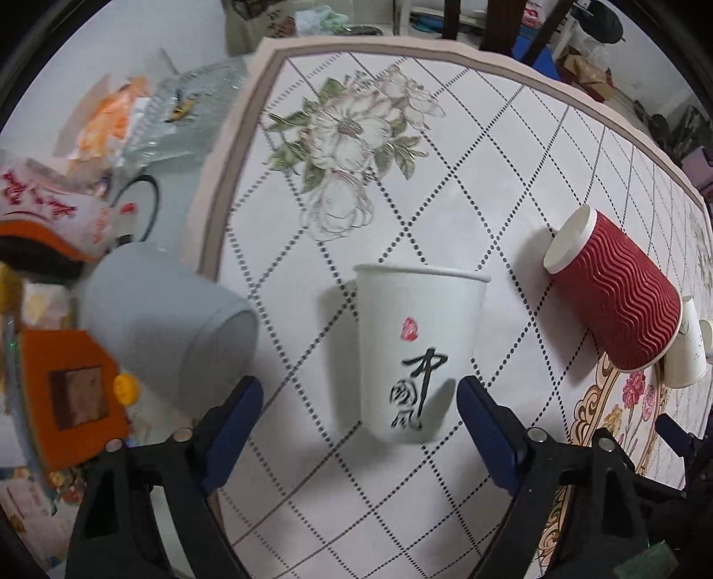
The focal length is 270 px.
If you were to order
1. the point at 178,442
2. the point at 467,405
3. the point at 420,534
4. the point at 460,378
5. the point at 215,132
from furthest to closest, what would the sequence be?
the point at 215,132 > the point at 420,534 > the point at 460,378 > the point at 467,405 > the point at 178,442

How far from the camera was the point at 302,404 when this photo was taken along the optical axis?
0.190 meters

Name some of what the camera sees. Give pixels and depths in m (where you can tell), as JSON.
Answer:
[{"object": "grey cylinder", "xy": [170, 321], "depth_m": 0.117}, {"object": "red ribbed cup", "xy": [617, 294]}]

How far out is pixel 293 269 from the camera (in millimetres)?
197

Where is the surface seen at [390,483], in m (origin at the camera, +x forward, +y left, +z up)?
(0.182, -0.025, -0.144)

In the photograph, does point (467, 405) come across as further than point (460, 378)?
No

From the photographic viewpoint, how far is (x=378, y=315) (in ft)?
0.423

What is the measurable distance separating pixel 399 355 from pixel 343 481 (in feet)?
0.445

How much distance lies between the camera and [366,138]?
0.202 meters

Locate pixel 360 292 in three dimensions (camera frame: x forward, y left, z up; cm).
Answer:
(13.7, -0.1, 0.5)

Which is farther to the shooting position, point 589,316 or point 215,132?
point 215,132

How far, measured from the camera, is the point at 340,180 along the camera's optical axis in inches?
7.88

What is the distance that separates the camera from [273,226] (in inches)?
7.86

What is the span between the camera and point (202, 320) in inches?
4.77

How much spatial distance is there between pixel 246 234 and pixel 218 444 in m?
0.167

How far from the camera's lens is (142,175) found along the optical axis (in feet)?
0.703

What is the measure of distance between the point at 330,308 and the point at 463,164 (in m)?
0.162

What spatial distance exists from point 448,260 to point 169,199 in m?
0.265
